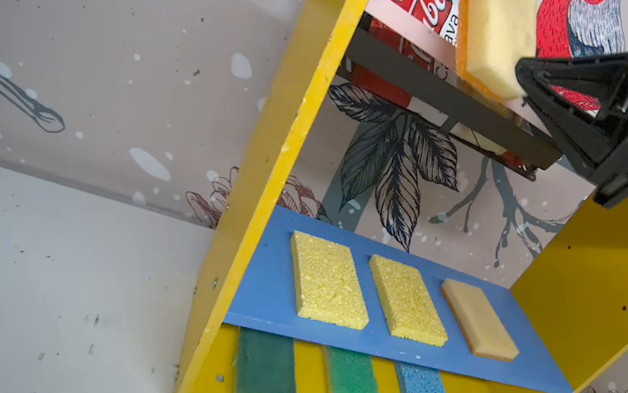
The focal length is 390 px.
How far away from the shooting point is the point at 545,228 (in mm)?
834

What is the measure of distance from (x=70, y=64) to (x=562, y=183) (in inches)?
34.49

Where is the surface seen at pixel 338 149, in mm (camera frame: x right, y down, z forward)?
(48, -76, 706)

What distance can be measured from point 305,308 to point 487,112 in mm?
337

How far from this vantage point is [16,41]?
1.914ft

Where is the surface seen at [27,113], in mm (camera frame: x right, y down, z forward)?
(-383, -100, 624)

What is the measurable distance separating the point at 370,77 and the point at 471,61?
228 millimetres

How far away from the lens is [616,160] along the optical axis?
20.6 cm

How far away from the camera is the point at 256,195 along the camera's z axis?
327mm

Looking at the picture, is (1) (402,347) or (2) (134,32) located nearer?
(1) (402,347)

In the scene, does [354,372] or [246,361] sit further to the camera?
[354,372]

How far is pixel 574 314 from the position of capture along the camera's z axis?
52.7cm

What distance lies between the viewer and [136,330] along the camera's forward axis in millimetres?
480

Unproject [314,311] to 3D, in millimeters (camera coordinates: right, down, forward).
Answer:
(2, 107, 387)

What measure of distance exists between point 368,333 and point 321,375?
0.140 m

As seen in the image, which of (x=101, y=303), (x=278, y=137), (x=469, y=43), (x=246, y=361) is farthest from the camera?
(x=101, y=303)

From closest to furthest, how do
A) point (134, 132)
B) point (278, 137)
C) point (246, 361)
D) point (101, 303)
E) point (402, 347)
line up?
point (278, 137)
point (402, 347)
point (246, 361)
point (101, 303)
point (134, 132)

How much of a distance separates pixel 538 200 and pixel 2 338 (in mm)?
880

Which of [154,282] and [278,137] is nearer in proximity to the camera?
[278,137]

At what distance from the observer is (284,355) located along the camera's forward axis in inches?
19.28

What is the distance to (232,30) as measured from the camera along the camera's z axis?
1.973 ft

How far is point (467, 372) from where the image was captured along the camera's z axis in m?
0.436

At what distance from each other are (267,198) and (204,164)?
0.404 metres
